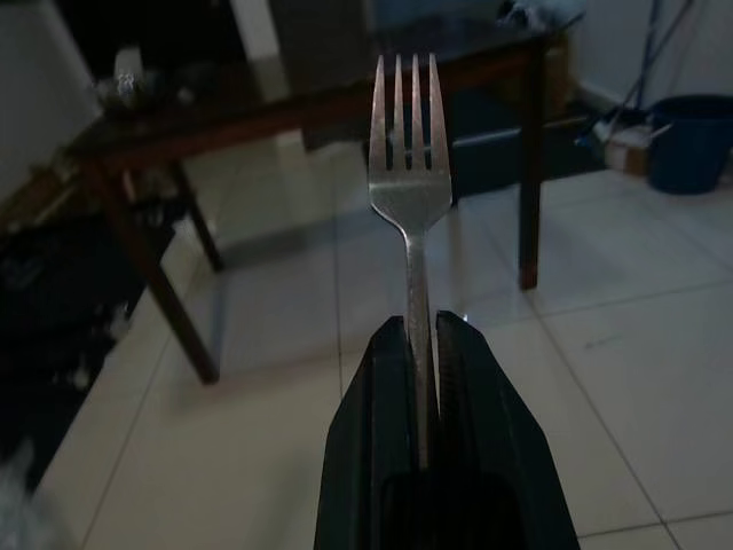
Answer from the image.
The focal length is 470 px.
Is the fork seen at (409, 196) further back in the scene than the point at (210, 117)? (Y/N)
N
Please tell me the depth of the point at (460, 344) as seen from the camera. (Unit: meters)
0.087 m
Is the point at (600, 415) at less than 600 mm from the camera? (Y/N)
N
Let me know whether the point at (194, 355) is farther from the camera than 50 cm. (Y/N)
Y
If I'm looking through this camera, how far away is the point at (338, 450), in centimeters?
7.3 cm
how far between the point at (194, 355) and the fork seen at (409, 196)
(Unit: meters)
1.147 m
